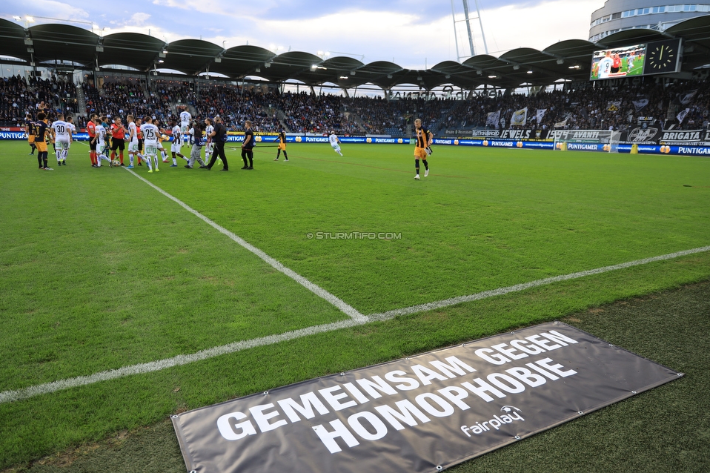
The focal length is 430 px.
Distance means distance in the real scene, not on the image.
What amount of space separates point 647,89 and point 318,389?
183 feet

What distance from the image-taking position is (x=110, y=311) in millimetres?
4193

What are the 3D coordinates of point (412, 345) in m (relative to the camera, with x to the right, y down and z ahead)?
(0.48, 0.90, 3.59)

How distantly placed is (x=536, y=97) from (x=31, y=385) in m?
63.1

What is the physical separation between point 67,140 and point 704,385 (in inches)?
775

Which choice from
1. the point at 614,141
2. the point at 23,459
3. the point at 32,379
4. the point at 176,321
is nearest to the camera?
the point at 23,459

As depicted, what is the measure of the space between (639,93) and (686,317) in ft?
173

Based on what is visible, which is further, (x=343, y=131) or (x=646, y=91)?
(x=343, y=131)

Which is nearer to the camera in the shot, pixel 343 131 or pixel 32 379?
pixel 32 379

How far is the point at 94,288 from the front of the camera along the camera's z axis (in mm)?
4747

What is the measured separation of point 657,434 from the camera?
2.55 m

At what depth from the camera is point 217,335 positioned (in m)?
3.72

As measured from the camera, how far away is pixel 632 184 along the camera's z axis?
1438 centimetres

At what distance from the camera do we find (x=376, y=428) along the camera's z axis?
2617mm

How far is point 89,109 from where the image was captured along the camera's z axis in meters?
45.7

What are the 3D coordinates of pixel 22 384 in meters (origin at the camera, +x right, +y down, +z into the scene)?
(-2.29, 1.02, 2.99)

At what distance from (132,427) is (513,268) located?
4567 millimetres

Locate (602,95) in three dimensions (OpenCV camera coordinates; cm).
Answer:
(2852, -1624, 4984)

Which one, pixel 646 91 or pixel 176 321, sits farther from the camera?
pixel 646 91

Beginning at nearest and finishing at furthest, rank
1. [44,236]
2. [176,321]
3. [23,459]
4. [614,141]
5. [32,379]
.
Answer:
1. [23,459]
2. [32,379]
3. [176,321]
4. [44,236]
5. [614,141]

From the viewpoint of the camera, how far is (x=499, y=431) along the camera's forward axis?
8.57ft

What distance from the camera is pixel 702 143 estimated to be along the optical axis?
3436 centimetres

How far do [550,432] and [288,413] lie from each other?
1599 millimetres
